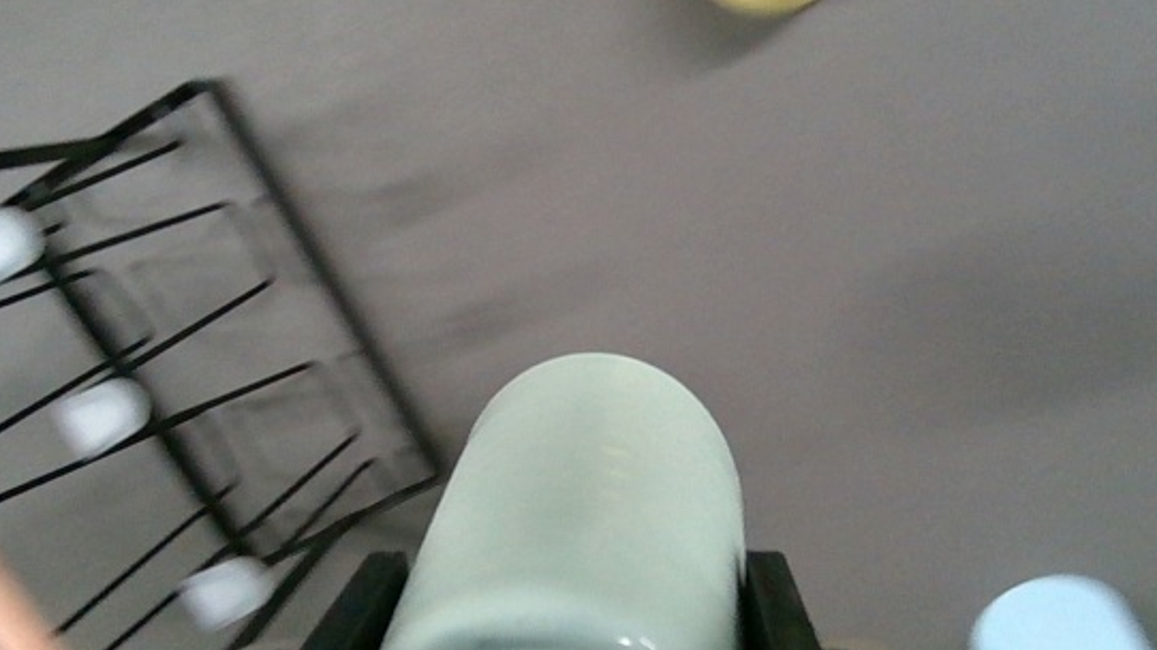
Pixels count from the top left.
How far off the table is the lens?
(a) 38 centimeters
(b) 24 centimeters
a

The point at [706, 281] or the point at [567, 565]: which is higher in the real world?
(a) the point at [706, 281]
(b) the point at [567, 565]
b

